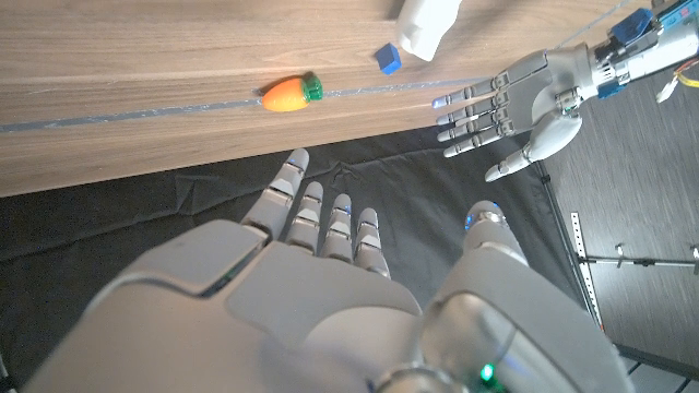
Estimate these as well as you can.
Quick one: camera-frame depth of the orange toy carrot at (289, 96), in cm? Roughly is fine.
35 centimetres
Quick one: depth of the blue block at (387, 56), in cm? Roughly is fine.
36 centimetres
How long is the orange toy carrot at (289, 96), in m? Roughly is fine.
0.09 metres
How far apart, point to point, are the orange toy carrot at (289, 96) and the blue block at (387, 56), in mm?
156 millimetres
